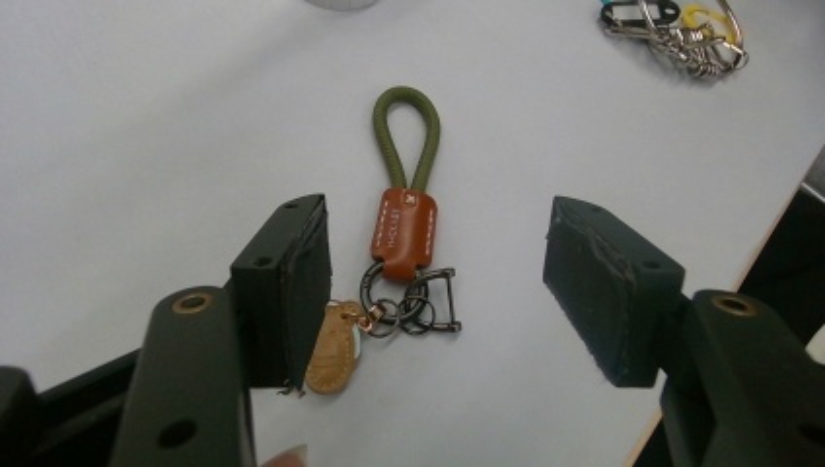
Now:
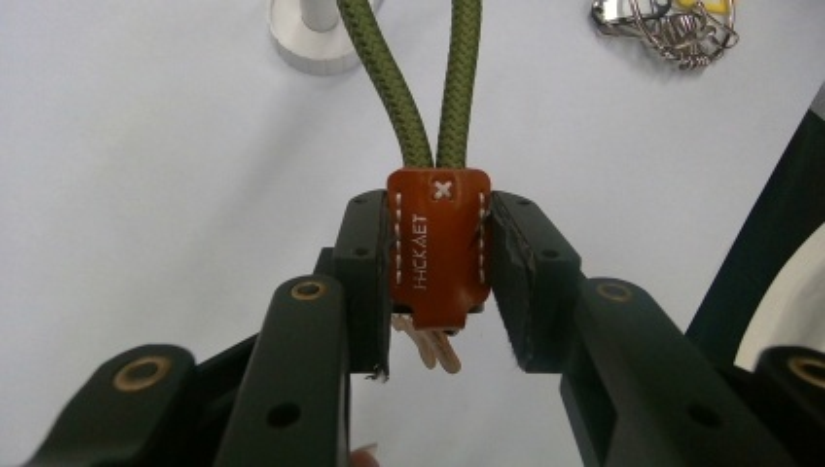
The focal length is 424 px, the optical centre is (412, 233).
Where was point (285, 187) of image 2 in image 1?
[258, 88]
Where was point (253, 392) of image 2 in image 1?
on the gripper
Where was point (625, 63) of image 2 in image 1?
[633, 62]
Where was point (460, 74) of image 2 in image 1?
moved
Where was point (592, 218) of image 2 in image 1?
[593, 187]
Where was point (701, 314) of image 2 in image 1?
hidden
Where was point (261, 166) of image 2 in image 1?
[240, 65]
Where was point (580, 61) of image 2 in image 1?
[588, 51]
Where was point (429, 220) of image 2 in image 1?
moved
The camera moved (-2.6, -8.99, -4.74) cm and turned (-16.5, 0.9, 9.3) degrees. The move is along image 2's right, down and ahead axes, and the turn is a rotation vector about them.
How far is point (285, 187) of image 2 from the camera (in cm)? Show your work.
Match in image 1: (258, 88)
Lens distortion: small
Corrected for the turn = (258, 88) rotated by (16.5, -0.9, -9.3) degrees = (191, -35)
Disparity in y = -35 - 187 = -222 px
Pixels from centre = -35 - 233 = -268 px
Depth = (focal length × move down - pixels from centre × move ahead) / disparity = (424 × (-8.99) - (-268) × (-4.74)) / (-222) = (-3811.76 - 1270.32) / (-222) = -5082.08 / (-222) = 22.9 cm
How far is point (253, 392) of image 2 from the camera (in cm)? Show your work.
Match in image 1: it moves with the camera, so can't triangulate
Depth ≈ 5.4 cm
